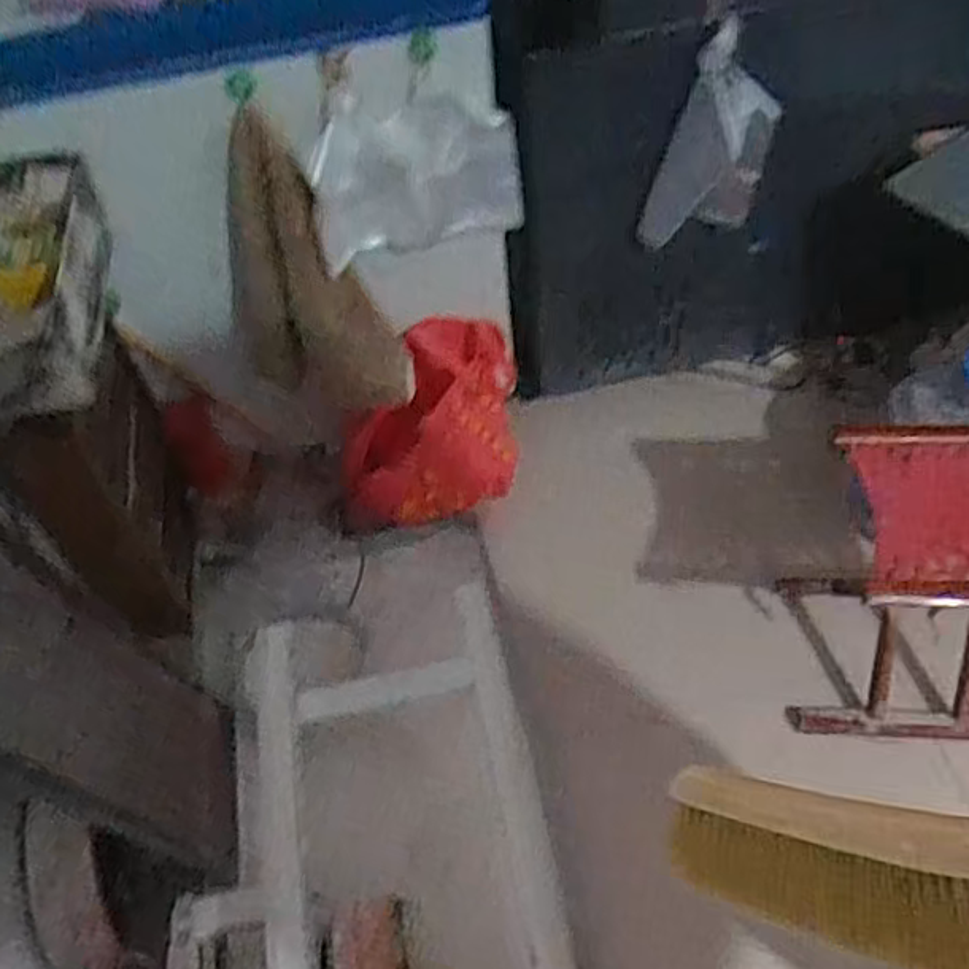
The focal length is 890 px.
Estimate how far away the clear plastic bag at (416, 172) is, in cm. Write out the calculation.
Opposite edges: (309, 180), (521, 180)
Actual size ≈ 28.2 cm
Apparent size = 521 − 309 = 212 px
Depth = focal length × actual size ÷ apparent size = 890 × 28.2 ÷ 212 = 118.4 cm
